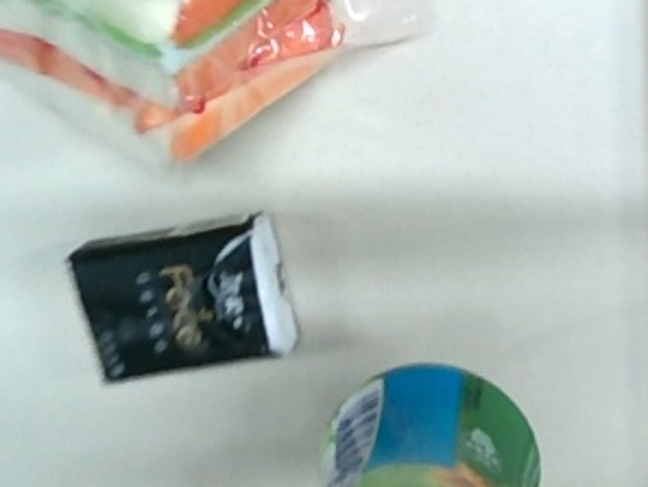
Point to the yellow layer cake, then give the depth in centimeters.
The camera can't see the yellow layer cake from here.
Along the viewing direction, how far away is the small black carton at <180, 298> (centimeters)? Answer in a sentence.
The small black carton at <180, 298> sits 32.6 centimetres from the camera.
